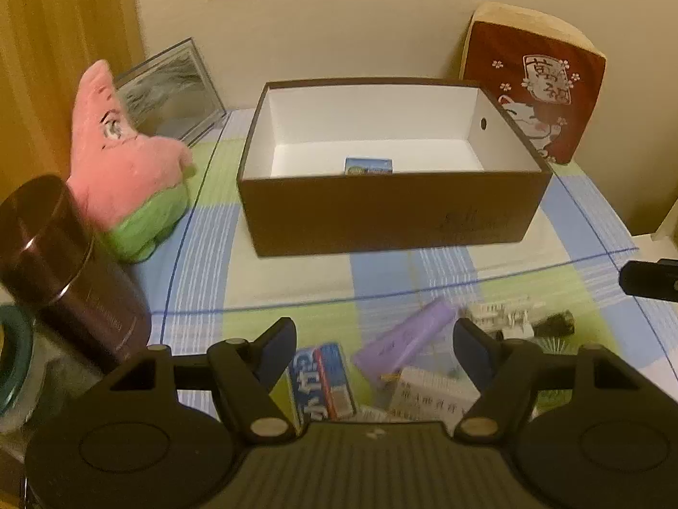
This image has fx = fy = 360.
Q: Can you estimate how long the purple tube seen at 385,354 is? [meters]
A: 0.111 meters
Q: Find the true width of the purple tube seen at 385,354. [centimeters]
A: 3.3 centimeters
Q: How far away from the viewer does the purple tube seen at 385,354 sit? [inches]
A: 13.2 inches
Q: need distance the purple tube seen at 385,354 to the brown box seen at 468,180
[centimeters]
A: 19.3 centimeters
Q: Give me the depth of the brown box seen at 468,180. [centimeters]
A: 35.9 centimeters
